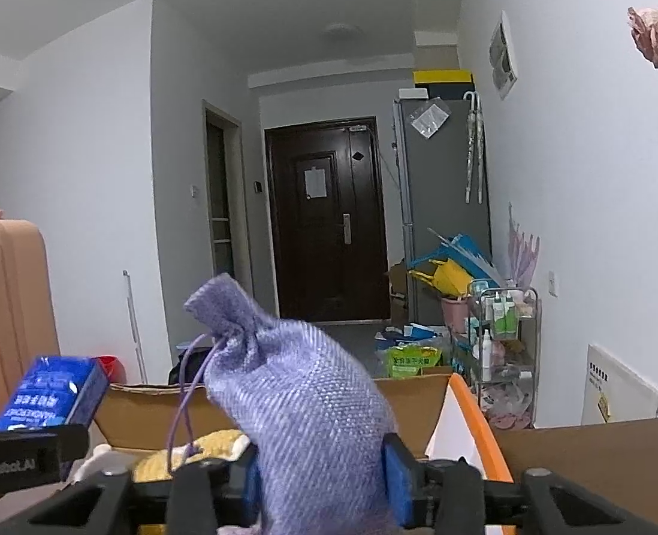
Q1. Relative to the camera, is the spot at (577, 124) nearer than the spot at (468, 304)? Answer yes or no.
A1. Yes.

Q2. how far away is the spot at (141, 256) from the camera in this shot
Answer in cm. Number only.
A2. 258

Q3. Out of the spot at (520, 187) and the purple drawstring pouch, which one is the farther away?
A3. spot at (520, 187)

